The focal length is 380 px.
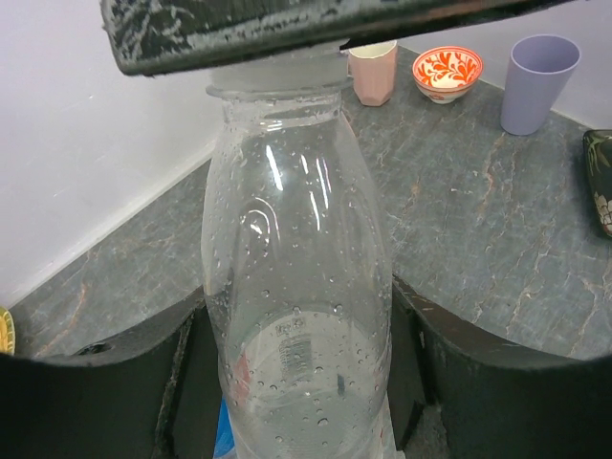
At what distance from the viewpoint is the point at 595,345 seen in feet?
1.407

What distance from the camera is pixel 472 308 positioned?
0.477 metres

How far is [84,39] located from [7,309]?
453 mm

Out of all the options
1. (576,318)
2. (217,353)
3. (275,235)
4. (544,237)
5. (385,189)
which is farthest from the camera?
(385,189)

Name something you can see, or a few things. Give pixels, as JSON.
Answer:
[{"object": "clear bottle", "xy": [297, 288]}]

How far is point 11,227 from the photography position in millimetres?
571

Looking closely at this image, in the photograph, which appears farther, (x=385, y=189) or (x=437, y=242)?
(x=385, y=189)

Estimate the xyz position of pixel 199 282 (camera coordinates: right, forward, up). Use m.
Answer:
(-0.172, 0.572, -0.079)

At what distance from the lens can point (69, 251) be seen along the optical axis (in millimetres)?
647

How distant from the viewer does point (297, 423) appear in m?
0.095

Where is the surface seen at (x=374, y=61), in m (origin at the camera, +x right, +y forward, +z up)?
(0.101, 0.603, 0.274)

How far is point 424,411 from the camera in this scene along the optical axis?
9.3 cm

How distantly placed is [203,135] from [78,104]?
0.217m

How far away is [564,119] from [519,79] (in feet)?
0.490

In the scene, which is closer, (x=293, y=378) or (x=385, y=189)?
(x=293, y=378)

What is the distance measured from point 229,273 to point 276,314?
1.6 cm

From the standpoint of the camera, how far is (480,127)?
62.8cm

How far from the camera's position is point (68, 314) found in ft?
1.927
